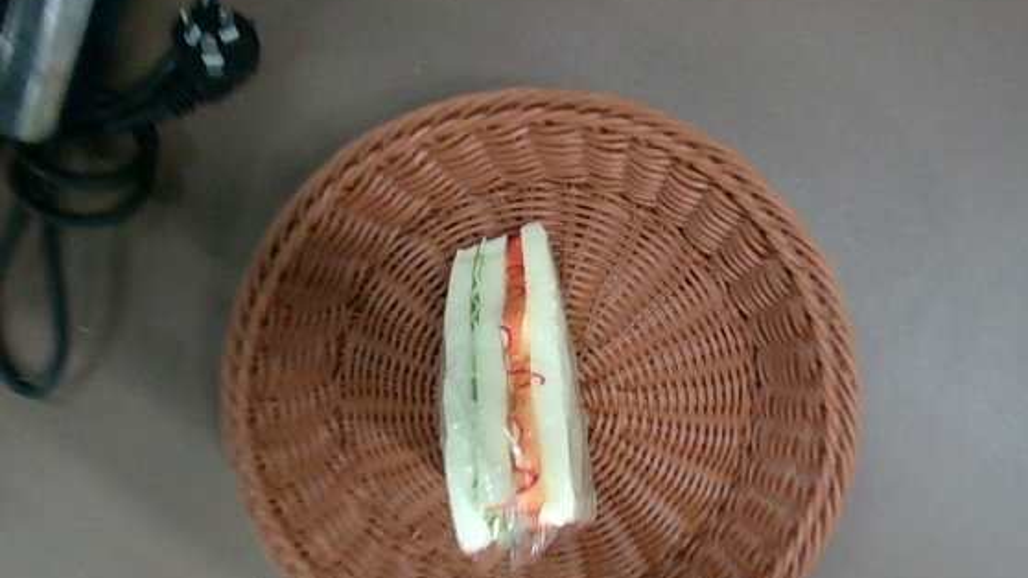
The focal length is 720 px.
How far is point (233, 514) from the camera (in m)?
0.40
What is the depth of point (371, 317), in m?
0.36
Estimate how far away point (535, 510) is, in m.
0.26
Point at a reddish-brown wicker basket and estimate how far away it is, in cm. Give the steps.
Pixel: (702, 295)
Edge pixels: (223, 396), (857, 396)
Size in pixels = 857 - 223 = 634 px
Actual size ≈ 28.9 cm
Depth = focal length × actual size / size in pixels = 720 × 28.9 / 634 = 32.8 cm
